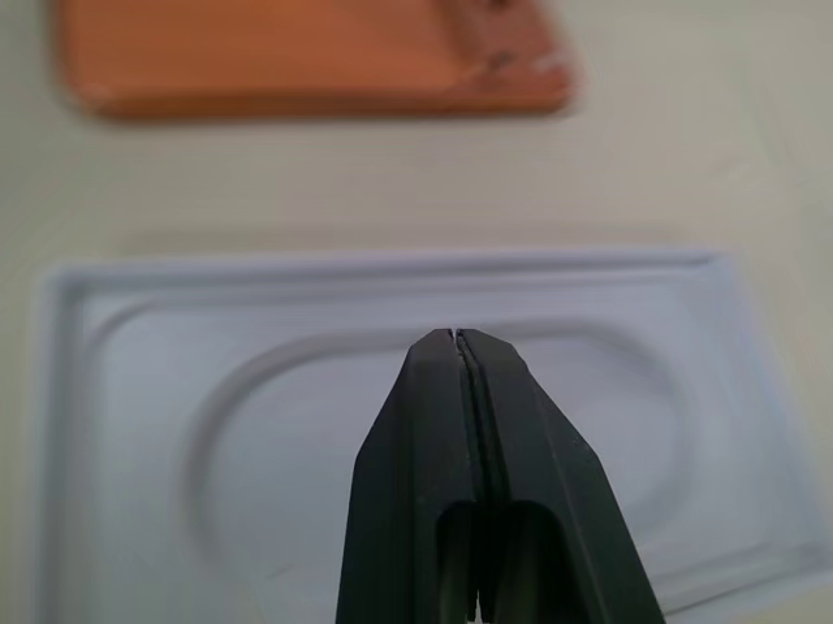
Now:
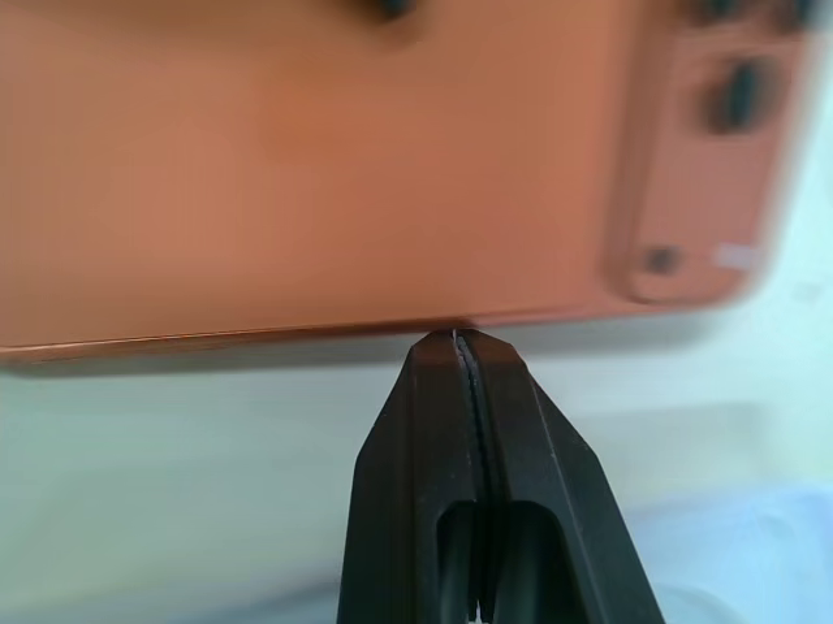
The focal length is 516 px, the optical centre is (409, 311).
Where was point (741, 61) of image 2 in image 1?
out of view
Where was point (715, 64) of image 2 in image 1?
out of view
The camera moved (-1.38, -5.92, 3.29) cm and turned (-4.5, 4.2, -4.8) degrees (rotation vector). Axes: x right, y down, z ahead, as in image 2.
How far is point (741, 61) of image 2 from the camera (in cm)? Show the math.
In image 1: out of view, so can't triangulate
Depth ≈ 11.2 cm
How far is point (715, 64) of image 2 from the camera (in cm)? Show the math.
In image 1: out of view, so can't triangulate
Depth ≈ 11.0 cm
